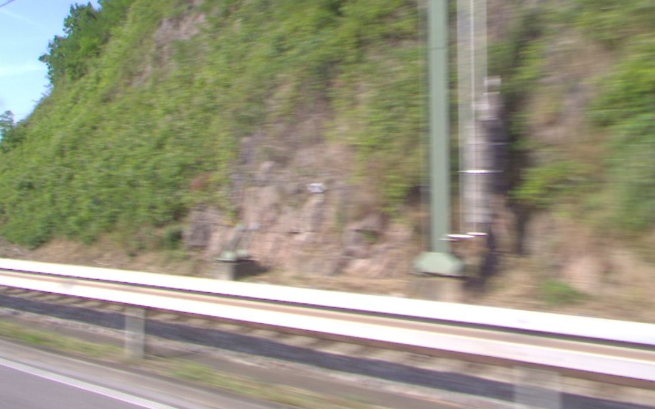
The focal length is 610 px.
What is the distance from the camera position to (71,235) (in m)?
18.4

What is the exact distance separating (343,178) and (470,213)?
341 centimetres

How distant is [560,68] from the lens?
10.0m

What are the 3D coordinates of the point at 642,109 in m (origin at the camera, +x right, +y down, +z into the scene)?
(4.73, -1.37, 8.82)

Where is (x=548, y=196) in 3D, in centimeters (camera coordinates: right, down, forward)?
(364, -13, 978)

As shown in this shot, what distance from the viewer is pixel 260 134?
14.9 m

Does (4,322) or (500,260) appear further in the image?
(500,260)

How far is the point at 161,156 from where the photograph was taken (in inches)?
685

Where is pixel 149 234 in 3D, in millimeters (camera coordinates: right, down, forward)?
(-4568, 740, 16204)

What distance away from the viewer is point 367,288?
1099 centimetres

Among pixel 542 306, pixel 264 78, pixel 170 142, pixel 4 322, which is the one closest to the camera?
pixel 4 322

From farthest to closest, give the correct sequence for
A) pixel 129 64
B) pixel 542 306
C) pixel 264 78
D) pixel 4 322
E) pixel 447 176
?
pixel 129 64 → pixel 264 78 → pixel 447 176 → pixel 542 306 → pixel 4 322

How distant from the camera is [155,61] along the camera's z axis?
25.5 meters

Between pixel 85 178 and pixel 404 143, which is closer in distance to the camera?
pixel 404 143

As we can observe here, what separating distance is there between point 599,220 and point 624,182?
68cm

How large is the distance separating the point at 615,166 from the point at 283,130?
7763mm

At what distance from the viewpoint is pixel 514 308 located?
9.12 meters

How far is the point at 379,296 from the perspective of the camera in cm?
1055

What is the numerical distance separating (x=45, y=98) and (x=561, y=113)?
1626 inches

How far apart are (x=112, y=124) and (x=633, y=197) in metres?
18.0

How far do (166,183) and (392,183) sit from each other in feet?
24.5

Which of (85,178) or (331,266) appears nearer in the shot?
(331,266)

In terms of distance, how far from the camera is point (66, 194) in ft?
64.1
